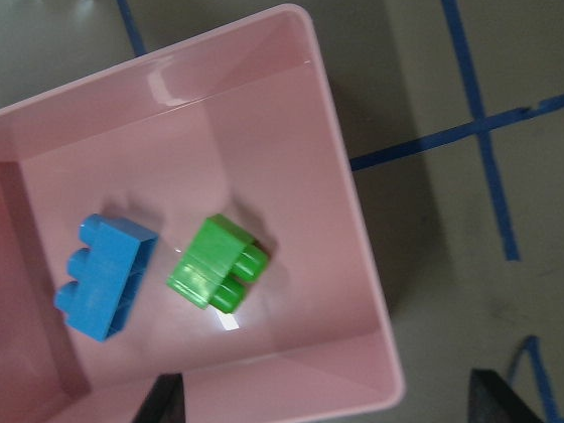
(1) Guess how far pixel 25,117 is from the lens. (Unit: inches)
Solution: 12.6 inches
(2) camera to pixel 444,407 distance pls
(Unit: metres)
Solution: 0.370 metres
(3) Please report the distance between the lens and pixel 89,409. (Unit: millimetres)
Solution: 398 millimetres
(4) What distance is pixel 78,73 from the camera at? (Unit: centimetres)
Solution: 40.2 centimetres
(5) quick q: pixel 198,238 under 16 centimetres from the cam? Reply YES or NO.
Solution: NO
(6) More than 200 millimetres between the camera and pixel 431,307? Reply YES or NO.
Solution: YES
